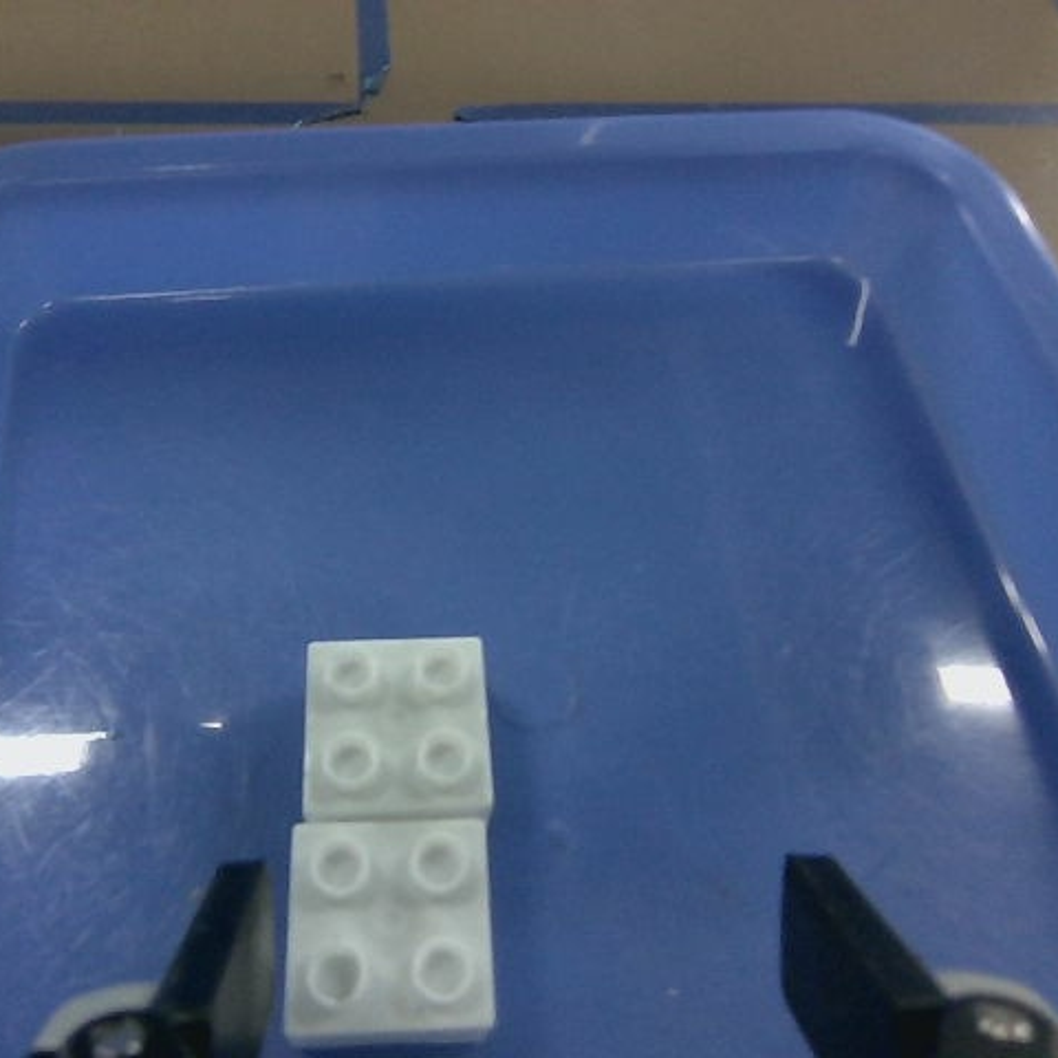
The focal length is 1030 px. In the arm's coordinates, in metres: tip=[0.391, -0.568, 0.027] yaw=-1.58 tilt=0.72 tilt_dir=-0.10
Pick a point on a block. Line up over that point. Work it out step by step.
Block: at (391, 909)
Spot straight below the gripper: (505, 938)
Error right in the image ≈ -0.021 m
Error up in the image ≈ 0.000 m
Image right, in the arm's axes = (cos(yaw), sin(yaw)) = (cos(-1.58), sin(-1.58)) = (-0.009, -1.000)
Image up, in the arm's axes = (-sin(yaw), cos(yaw)) = (1.000, -0.009)
Move = error right * image right + error up * image up = -0.021 * (-0.009, -1.000) + 0.000 * (1.000, -0.009) = (0.000, 0.021) m
New position = tip + move = (0.391, -0.568) + (0.000, 0.021) = (0.391, -0.547) m
Length of the move = sqrt(0.000^2 + 0.021^2) = 0.021 m
Lined up to begin with (within 0.02 m)? 0.021 >= 0.02, so no
